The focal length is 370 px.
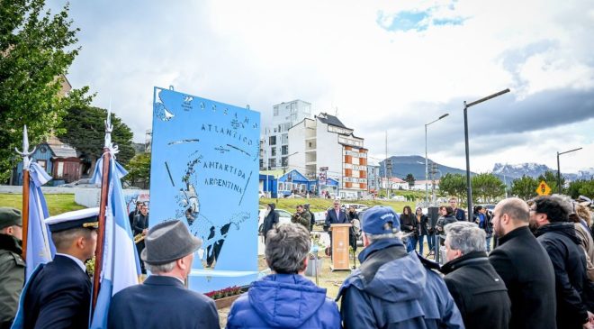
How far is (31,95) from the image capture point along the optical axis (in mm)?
9695

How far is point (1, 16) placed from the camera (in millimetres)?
9492

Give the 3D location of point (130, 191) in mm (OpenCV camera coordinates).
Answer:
(-13598, 2199, 30078)

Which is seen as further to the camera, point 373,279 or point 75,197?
point 75,197

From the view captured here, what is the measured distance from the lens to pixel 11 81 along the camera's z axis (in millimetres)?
9477

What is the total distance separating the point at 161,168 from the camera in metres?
6.48

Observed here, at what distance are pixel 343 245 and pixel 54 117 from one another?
9642 mm

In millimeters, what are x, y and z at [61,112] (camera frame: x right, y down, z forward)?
(-7125, -1580, 11180)

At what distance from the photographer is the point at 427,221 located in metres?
14.4

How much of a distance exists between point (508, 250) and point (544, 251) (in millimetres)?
352

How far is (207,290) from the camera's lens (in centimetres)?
709

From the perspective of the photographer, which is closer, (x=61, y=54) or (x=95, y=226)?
(x=95, y=226)

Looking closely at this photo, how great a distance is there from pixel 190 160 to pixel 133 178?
4852 cm

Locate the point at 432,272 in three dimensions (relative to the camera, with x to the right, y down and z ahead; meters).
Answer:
(0.93, 0.74, 2.55)

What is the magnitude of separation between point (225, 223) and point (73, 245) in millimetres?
5131

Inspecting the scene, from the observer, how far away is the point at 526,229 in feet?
10.6

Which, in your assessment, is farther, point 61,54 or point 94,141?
point 94,141

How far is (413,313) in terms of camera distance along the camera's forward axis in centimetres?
223

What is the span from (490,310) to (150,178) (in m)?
5.47

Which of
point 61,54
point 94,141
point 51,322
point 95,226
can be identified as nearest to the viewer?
point 51,322

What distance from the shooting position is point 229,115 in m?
7.62

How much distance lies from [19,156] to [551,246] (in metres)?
12.7

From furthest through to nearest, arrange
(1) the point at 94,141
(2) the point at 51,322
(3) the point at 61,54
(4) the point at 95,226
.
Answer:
(1) the point at 94,141, (3) the point at 61,54, (4) the point at 95,226, (2) the point at 51,322
